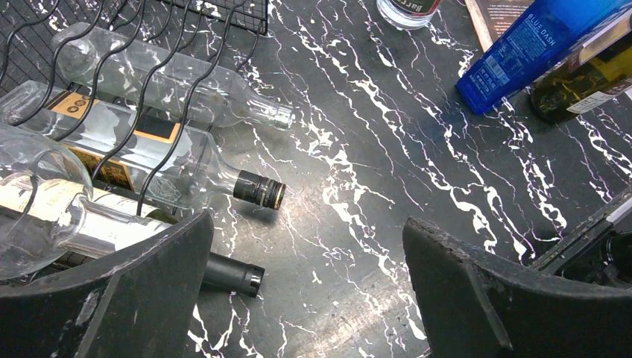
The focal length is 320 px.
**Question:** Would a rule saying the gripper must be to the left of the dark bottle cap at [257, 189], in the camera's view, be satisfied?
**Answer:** No

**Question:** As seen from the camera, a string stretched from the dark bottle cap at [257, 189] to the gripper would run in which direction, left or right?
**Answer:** Right

